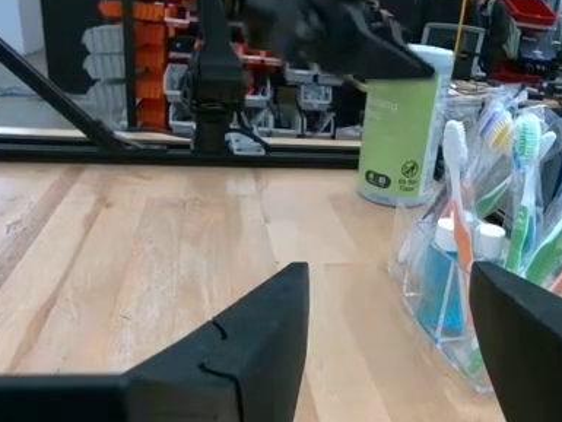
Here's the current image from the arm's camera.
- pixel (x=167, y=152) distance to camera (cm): 73.7
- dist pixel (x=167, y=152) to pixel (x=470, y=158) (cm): 53.9
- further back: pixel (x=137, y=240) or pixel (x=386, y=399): pixel (x=137, y=240)
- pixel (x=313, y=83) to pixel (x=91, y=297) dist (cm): 214.5
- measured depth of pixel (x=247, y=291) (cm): 43.5
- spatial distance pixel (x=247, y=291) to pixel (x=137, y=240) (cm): 14.7
